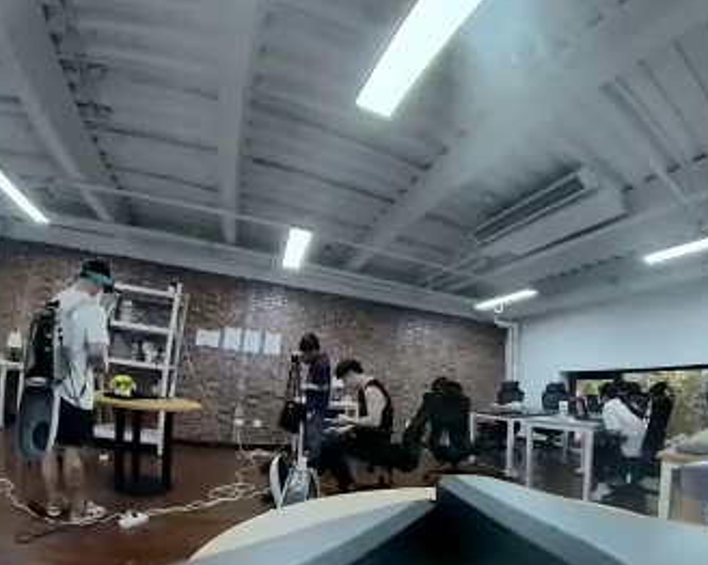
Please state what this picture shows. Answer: The picture shows an indoor workspace with a brick wall, where several people are standing or sitting among tables, chairs and equipment.
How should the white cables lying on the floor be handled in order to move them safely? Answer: Lift them gently, without tugging.
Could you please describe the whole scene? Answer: The scene is a large room with a pale beamed ceiling, bright rectangular lights and a dark floor with white cables running across it. On the left, a person wearing a backpack stands beside a round table, while two other people are near the brick wall in the middle. On the right, there are white desks with dark office chairs, and someone in a white top is seated near a window.
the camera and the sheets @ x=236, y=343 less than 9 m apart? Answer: yes
